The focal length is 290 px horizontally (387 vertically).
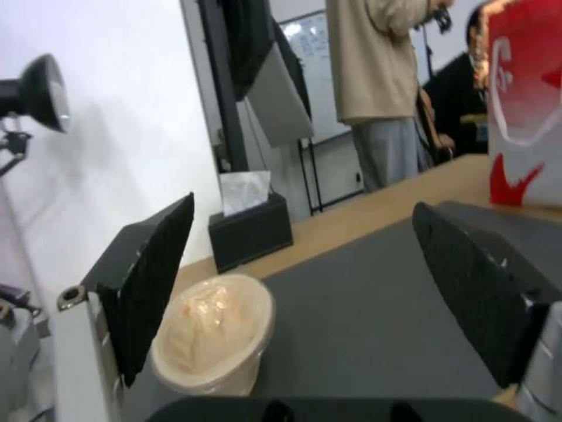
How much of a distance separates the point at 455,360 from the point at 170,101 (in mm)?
778

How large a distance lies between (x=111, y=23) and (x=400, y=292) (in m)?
0.838

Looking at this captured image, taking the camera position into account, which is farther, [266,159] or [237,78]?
[266,159]

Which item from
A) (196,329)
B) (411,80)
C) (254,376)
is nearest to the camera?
(254,376)

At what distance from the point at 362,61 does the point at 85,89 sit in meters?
1.030

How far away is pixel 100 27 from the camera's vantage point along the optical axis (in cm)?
73.6

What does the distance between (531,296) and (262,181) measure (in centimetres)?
67.1

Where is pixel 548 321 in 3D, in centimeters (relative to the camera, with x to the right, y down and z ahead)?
(6.6, 2.1, 7.0)

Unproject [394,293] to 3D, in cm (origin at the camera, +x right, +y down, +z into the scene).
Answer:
(17.4, 9.5, 43.7)

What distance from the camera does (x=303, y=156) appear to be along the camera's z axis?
301.5 centimetres

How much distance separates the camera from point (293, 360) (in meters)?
0.375

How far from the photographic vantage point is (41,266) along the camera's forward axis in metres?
0.770

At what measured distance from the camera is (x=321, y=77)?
283.9 centimetres

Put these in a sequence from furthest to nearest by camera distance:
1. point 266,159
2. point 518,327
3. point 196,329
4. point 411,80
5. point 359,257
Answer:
point 266,159 > point 411,80 > point 359,257 > point 196,329 > point 518,327

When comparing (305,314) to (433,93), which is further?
(433,93)

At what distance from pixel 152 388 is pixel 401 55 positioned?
4.164 ft

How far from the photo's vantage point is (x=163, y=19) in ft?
2.504

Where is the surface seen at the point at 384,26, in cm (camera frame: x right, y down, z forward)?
(42.7, -56.7, 116.5)

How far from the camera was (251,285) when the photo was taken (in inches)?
16.50

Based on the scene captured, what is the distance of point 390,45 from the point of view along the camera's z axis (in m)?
1.194

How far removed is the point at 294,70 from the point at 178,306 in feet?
5.552

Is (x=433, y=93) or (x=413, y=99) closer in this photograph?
(x=413, y=99)

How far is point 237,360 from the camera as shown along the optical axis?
28.1 centimetres
